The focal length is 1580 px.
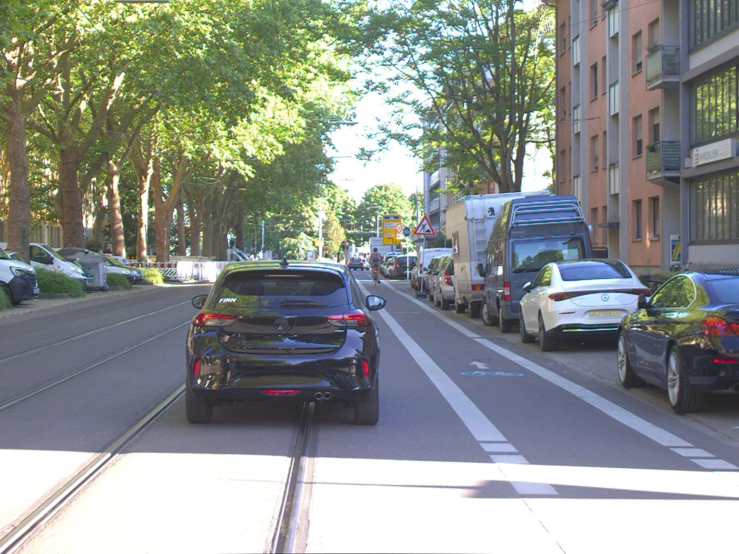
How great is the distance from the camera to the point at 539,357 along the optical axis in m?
24.2

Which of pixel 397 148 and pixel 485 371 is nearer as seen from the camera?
pixel 485 371

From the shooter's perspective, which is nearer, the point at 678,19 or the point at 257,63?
the point at 678,19

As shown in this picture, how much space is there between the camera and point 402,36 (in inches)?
2838

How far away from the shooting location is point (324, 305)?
43.1 ft

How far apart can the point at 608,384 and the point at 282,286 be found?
22.8 feet

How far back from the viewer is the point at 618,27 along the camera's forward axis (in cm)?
6100

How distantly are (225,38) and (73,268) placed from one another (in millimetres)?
9934

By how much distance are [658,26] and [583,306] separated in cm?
3059

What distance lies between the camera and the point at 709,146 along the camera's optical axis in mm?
46318

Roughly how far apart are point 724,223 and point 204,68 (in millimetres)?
20839

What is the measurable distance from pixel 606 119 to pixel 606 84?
1537mm

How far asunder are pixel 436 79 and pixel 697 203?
2166 centimetres

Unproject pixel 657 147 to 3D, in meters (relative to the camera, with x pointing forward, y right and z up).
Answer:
(53.44, 9.71, 4.32)

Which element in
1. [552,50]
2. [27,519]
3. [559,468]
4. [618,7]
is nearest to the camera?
[27,519]

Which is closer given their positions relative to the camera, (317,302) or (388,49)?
(317,302)

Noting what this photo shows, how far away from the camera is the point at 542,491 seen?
10.2 m

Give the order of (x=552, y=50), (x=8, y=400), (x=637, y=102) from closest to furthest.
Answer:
(x=8, y=400), (x=637, y=102), (x=552, y=50)

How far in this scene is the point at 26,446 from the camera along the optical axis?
12.3m

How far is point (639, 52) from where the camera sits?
184ft

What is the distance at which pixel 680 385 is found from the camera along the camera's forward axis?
611 inches

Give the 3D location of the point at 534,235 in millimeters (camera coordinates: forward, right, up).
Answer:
(31628, 3291, 817)

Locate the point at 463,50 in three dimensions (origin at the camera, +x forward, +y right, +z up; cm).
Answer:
(6644, 393, 946)
